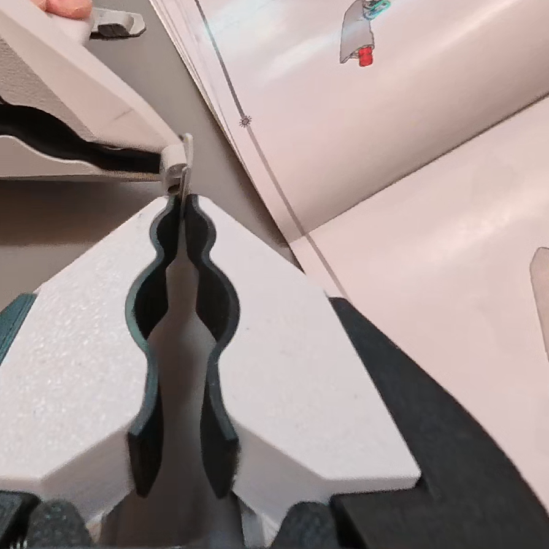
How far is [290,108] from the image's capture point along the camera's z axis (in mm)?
146

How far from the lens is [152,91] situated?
18.9 centimetres

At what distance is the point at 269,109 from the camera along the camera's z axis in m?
0.149

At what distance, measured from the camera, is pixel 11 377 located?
7.2cm

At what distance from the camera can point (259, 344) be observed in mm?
85

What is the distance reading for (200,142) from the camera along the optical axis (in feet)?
0.576

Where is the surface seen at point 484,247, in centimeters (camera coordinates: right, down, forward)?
(5.2, -0.8, 14.0)

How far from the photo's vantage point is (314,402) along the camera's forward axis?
0.078m

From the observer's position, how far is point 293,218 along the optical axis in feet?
0.492

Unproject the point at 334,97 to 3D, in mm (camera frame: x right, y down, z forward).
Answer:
(16, -51, 143)
